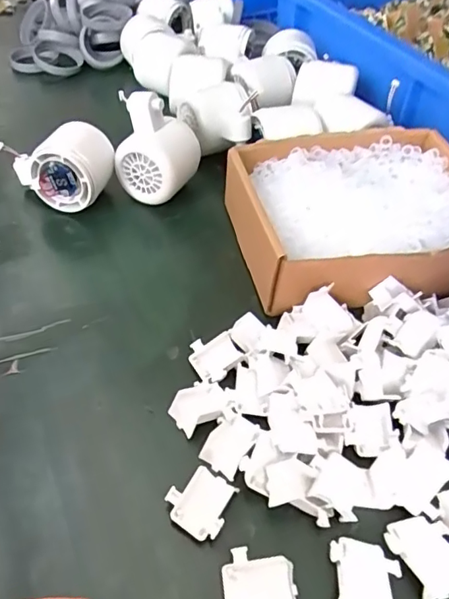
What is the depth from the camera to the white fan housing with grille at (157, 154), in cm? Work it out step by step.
Edge pixels: (152, 91), (152, 205)
True size across the line of sight ≈ 9.4 cm
Apparent size = 205 − 91 = 114 px
Focal length ≈ 510 px
Depth = focal length × true size ÷ apparent size = 510 × 9.4 ÷ 114 = 42.1 cm
